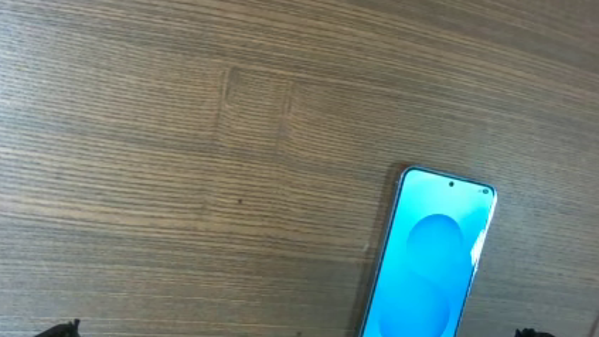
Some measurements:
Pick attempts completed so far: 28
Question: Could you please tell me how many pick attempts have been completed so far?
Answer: So far, 28 pick attempts have been completed.

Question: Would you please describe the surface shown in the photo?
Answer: It is a brown surface with a wood-grain pattern.

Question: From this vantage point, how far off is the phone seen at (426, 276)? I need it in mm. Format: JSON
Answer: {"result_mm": 295}

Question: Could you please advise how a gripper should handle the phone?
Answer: Gently, by its side edges

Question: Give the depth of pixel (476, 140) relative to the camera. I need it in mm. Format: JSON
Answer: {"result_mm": 303}

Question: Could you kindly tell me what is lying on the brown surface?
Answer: A phone is on it

